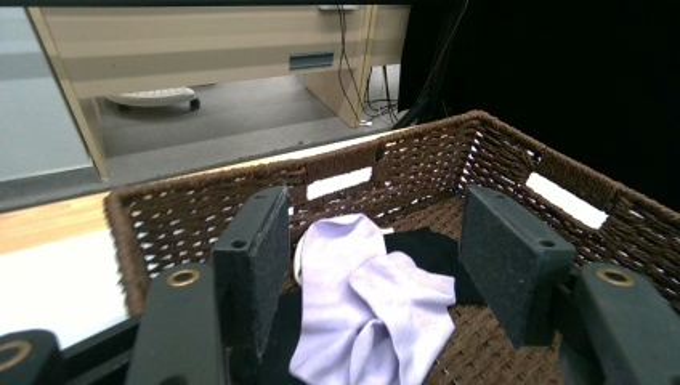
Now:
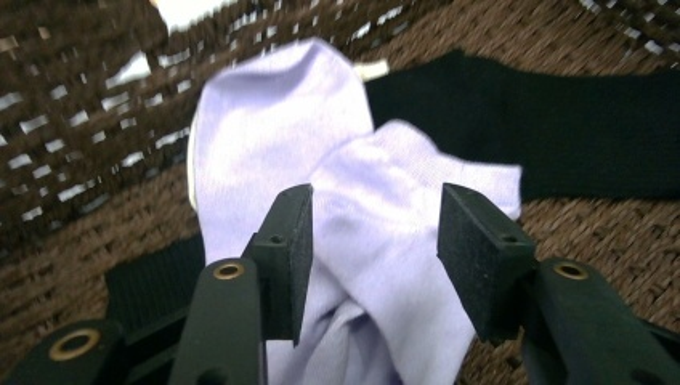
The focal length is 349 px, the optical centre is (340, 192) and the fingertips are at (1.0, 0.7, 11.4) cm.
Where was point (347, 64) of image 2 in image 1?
[375, 226]
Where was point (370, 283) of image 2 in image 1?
[385, 312]
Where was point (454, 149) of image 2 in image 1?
[425, 267]
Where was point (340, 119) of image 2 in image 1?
[371, 248]
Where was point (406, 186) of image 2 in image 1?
[402, 278]
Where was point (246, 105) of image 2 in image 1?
[326, 236]
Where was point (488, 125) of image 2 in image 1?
[441, 261]
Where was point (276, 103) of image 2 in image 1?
[341, 237]
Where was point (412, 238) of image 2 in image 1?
[404, 300]
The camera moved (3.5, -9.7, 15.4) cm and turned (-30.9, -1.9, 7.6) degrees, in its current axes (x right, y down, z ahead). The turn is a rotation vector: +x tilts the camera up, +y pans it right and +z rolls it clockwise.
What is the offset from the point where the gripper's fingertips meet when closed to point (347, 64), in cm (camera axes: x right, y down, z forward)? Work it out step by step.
In image 1: (375, 226)
Lens distortion: small
With the camera's turn undone = (375, 226) rotated by (30.9, 1.9, -7.6) degrees = (382, 20)
Shift in y = 20 - 64 = -44 px
Pixels from centre = 20 - 192 = -172 px
Depth = (focal length * move down - pixels from centre * move ahead) / shift = (349 * (-9.7) - (-172) * 15.4) / (-44) = (-3385.3 - (-2648.8)) / (-44) = -736.5 / (-44) = 16.7 cm
Right of the camera = (x - centre x) * depth / focal length = (347 - 340) * 16.7 / 349 = 0.3 cm
Down from the camera = (y - centre y) * depth / focal length = (64 - 192) * 16.7 / 349 = -6.1 cm
From the fingertips = (right, down, depth) - fingertips = (0.3, -6.1, 16.7) - (1.0, 0.7, 11.4) = (-0.7, -6.8, 5.3) cm
Would closing now pinch that exact spot? no
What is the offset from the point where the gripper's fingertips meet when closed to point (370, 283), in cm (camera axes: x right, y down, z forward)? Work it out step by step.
In image 1: (385, 312)
Lens distortion: small
With the camera's turn undone = (385, 312) rotated by (30.9, 1.9, -7.6) degrees = (398, 111)
Shift in y = 111 - 283 = -172 px
Pixels from centre = 111 - 192 = -81 px
Depth = (focal length * move down - pixels from centre * move ahead) / shift = (349 * (-9.7) - (-81) * 15.4) / (-172) = (-3385.3 - (-1247.4)) / (-172) = -2137.9 / (-172) = 12.4 cm
Right of the camera = (x - centre x) * depth / focal length = (370 - 340) * 12.4 / 349 = 1.1 cm
Down from the camera = (y - centre y) * depth / focal length = (283 - 192) * 12.4 / 349 = 3.2 cm
From the fingertips = (right, down, depth) - fingertips = (1.1, 3.2, 12.4) - (1.0, 0.7, 11.4) = (0.1, 2.5, 1.0) cm
Would closing now pinch that exact spot? no
